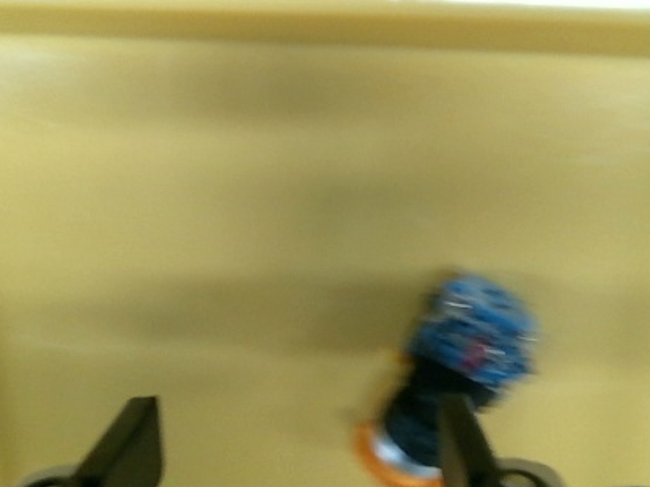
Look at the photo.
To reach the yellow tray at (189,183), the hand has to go left.
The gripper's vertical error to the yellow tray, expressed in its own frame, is 6 cm up.
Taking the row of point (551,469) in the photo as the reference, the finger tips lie above it.
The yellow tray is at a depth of 23 cm.
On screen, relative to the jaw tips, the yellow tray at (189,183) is higher.
